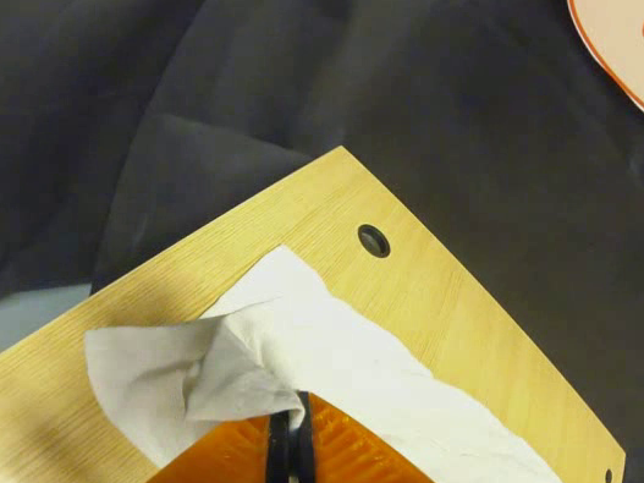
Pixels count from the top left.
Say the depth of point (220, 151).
626 millimeters
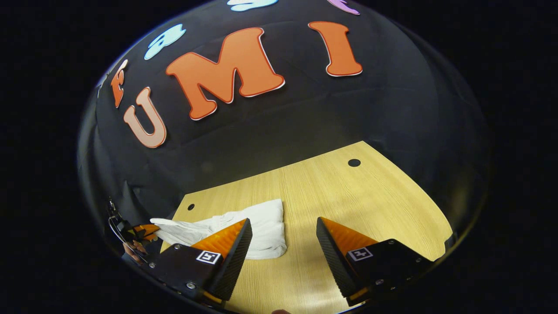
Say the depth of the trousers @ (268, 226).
386 millimeters
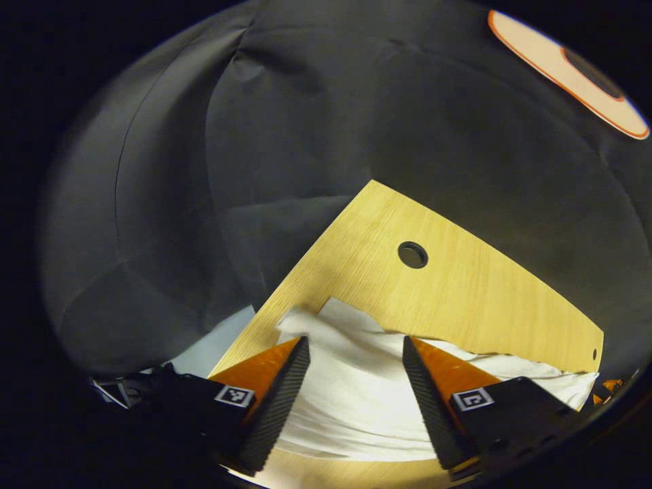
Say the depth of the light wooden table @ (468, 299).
334 millimeters
